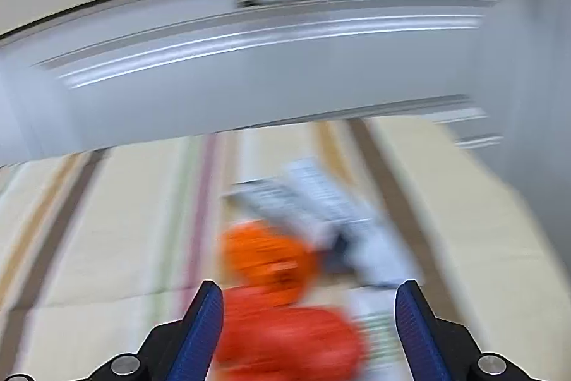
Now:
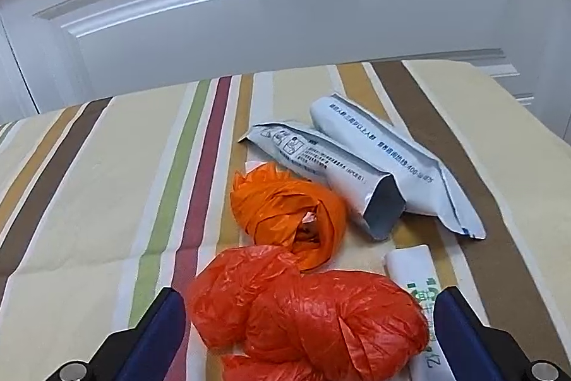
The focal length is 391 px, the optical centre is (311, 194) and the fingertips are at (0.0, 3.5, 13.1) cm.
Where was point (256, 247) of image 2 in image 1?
[245, 288]
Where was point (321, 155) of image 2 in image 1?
[295, 212]
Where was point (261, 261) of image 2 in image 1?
[250, 298]
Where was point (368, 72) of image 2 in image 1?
[337, 132]
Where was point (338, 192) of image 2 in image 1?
[309, 244]
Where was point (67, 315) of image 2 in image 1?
[88, 343]
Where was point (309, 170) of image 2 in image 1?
[285, 225]
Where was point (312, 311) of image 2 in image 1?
[291, 335]
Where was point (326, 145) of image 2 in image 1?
[300, 204]
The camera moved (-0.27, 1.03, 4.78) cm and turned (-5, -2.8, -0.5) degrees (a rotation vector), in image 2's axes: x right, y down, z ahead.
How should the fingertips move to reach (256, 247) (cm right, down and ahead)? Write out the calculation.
Match in image 1: (245, 288)
Lens distortion: too large to triangulate
Estimated depth: about 14.3 cm
Right of the camera = (x - centre x) * depth / focal length = (256 - 311) * 14.3 / 391 = -2.0 cm
Down from the camera = (y - centre y) * depth / focal length = (247 - 194) * 14.3 / 391 = 1.9 cm
Offset = (right, down, depth) - fingertips = (-2.0, 1.9, 14.3) - (0.0, 3.5, 13.1) = (-2.0, -1.6, 1.2) cm
If I closed now, would that point be between the fingertips? no
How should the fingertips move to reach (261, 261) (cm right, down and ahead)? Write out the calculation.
Match in image 1: (250, 298)
Lens distortion: small
Without the rotation = (250, 298) rotated by (5, 2.8, 0.5) degrees = (270, 261)
Shift in x = 270 - 261 = 9 px, too small to triangulate
Estimated depth: about 13.6 cm
Right of the camera = (x - centre x) * depth / focal length = (261 - 311) * 13.6 / 391 = -1.7 cm
Down from the camera = (y - centre y) * depth / focal length = (261 - 194) * 13.6 / 391 = 2.3 cm
Offset = (right, down, depth) - fingertips = (-1.7, 2.3, 13.6) - (0.0, 3.5, 13.1) = (-1.7, -1.2, 0.5) cm
If I closed now, would that point be between the fingertips? maybe
